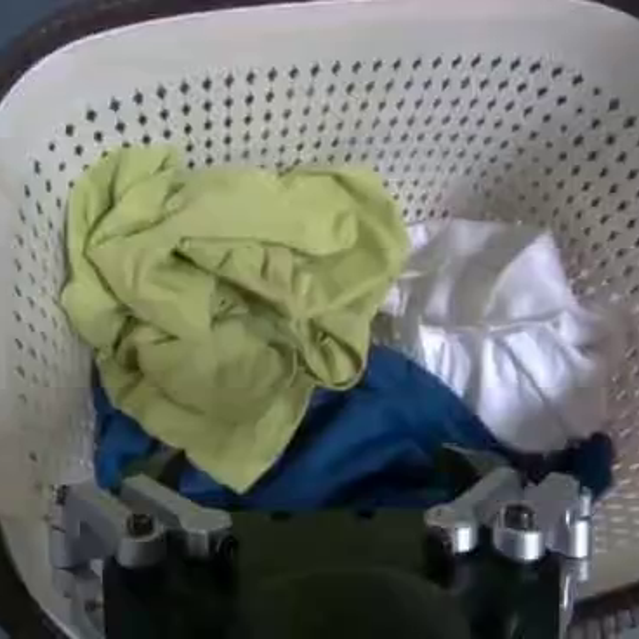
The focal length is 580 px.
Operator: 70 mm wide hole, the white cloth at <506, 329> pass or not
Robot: no
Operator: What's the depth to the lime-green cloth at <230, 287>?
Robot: about 32.2 cm
